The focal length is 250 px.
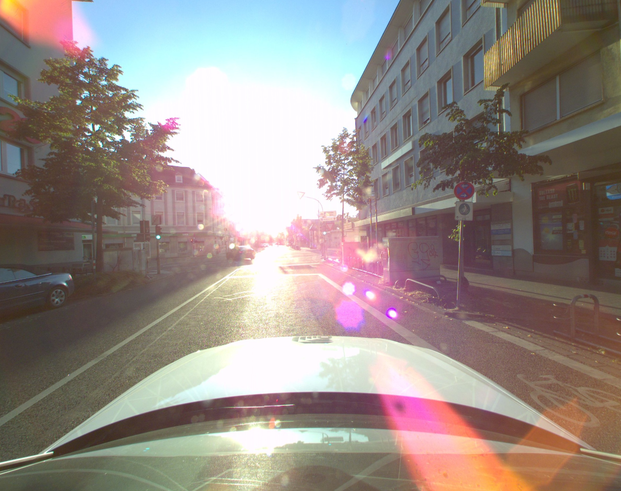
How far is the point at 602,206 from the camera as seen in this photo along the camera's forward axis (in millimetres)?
6861

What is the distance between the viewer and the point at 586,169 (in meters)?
7.14

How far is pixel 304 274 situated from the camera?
12.3 m

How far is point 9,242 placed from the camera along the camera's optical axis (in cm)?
1002

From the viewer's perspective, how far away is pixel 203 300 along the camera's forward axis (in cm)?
682

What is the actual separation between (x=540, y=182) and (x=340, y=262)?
434 inches

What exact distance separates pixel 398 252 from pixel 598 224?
5.35 meters

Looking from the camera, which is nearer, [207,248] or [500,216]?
[500,216]

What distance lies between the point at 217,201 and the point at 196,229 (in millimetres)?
8554

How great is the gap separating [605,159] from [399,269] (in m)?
6.15

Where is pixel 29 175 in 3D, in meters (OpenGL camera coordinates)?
(-10.45, 2.58, -9.05)

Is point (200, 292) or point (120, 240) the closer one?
point (200, 292)

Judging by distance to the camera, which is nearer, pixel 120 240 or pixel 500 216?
pixel 500 216

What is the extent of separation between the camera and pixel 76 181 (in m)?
9.33

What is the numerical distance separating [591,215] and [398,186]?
38.5ft

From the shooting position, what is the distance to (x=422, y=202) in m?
15.0

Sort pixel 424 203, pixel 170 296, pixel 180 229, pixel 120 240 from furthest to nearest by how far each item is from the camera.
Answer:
pixel 180 229 → pixel 120 240 → pixel 424 203 → pixel 170 296

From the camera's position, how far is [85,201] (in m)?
10.8

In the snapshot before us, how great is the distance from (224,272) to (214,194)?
33.2 meters

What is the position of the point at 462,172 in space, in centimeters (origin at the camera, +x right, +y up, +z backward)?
(365, 174, -596)

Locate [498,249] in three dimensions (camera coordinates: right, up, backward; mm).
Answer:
(7568, -140, -10017)

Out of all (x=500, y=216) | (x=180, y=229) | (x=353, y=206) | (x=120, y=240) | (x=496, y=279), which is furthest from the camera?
(x=180, y=229)

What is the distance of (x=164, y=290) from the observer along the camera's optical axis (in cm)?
907
